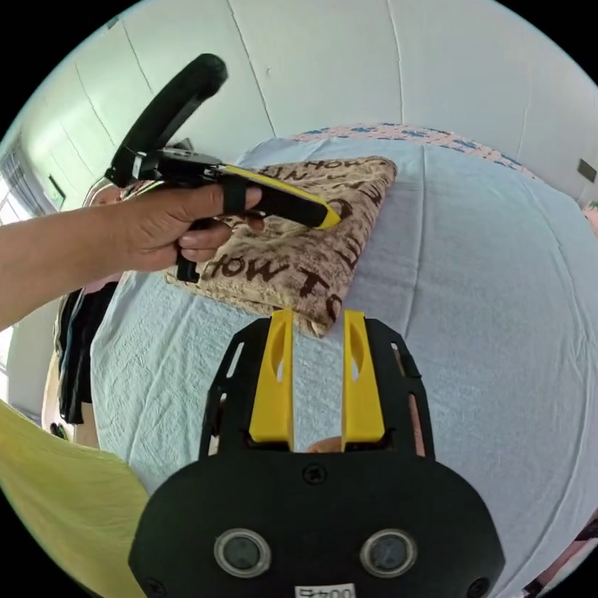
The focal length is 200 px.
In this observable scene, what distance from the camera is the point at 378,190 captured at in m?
0.258

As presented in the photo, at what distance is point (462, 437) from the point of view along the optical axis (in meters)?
0.106

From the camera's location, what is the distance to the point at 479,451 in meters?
0.092

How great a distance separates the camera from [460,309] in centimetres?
17.1

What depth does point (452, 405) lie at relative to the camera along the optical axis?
12.4cm

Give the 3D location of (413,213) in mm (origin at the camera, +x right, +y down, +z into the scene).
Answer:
(169, -135, 265)

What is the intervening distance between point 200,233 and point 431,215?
305 millimetres

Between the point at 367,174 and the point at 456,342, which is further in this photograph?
the point at 367,174

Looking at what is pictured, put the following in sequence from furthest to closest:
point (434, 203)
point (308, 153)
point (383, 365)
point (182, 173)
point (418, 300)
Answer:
point (308, 153) > point (434, 203) > point (418, 300) > point (182, 173) > point (383, 365)

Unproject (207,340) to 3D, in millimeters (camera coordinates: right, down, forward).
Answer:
(-113, 48, 232)

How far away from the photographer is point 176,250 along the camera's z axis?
169mm

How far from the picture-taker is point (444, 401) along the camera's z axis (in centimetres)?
12.9

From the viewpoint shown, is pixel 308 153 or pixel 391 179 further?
pixel 308 153

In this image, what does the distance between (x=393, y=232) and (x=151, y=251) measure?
278 mm

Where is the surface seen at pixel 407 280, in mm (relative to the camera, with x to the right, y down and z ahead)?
(122, -23, 208)

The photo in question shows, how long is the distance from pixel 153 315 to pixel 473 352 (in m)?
0.440

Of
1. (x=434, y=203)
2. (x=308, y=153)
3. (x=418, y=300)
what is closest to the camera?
(x=418, y=300)

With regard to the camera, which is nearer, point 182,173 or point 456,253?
point 182,173

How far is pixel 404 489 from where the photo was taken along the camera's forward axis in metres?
0.032

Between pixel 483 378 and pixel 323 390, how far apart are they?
0.503ft

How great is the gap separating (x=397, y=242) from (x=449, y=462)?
0.822 ft

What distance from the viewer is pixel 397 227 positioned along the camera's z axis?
0.838 ft

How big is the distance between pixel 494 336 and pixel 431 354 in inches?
3.16
